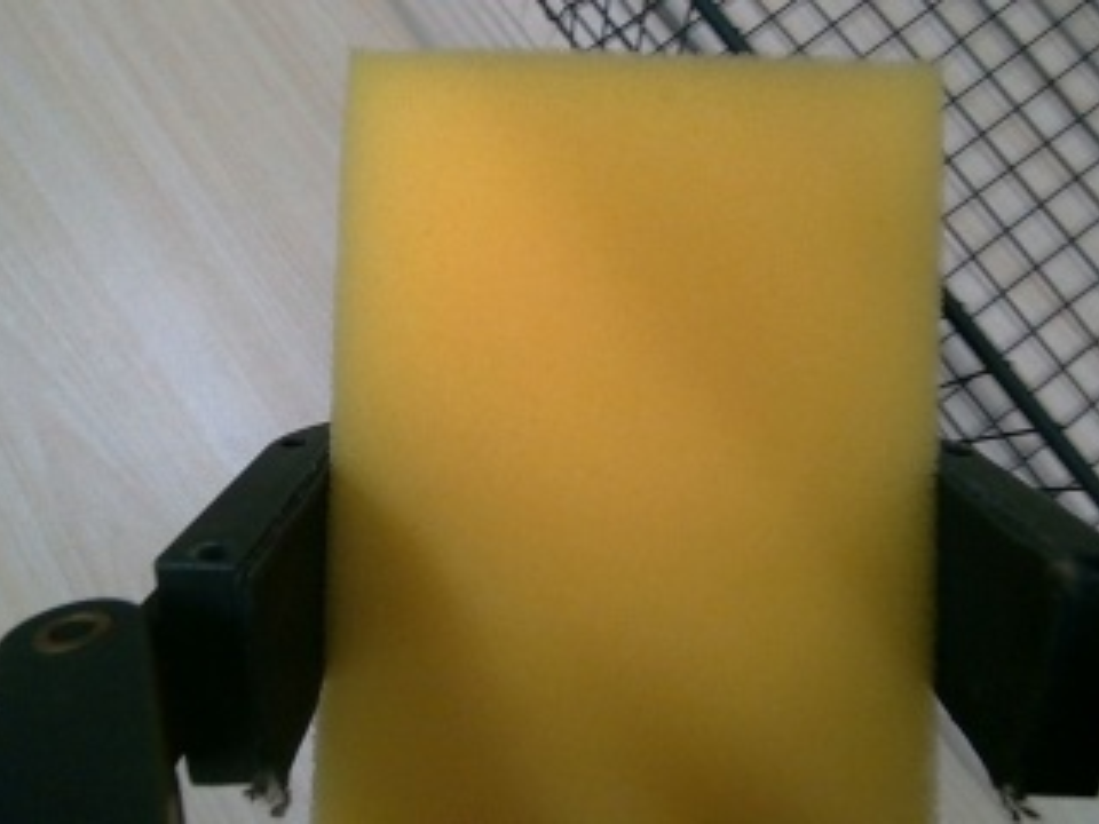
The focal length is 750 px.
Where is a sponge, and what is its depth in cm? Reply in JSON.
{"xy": [637, 448], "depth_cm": 8.0}
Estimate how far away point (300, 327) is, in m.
0.22
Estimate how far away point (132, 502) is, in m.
0.22
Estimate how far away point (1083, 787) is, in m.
0.07
